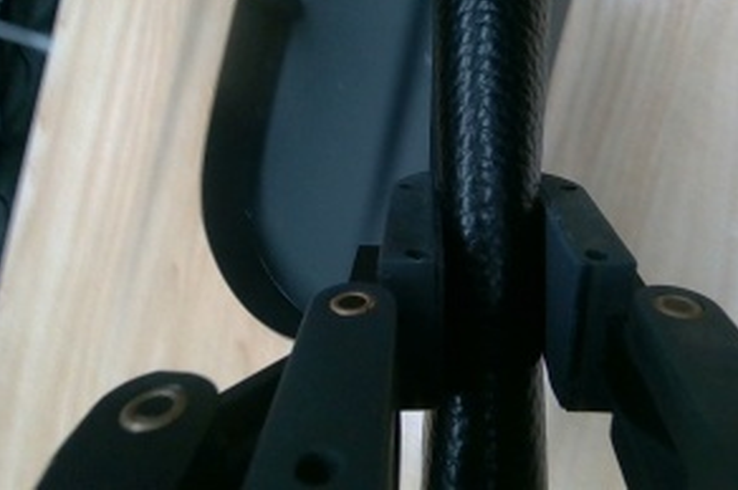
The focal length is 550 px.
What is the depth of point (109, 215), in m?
0.347
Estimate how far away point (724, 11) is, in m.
0.199
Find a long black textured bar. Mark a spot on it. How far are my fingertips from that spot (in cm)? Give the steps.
Where the fingertips would meet: pixel (476, 223), depth ~ 11.4 cm
Long black textured bar: pixel (486, 423), depth ~ 8.8 cm
Forward = object depth - fingertip depth = 8.8 - 11.4 = -2.6 cm
Right of the fingertips ~ -0.1 cm
Down from the fingertips ~ 3.0 cm
Distance = sqrt(forward**2 + right**2 + down**2) = sqrt((-2.6)**2 + (-0.1)**2 + 3.0**2) = 4.0 cm
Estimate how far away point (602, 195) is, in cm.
21.4
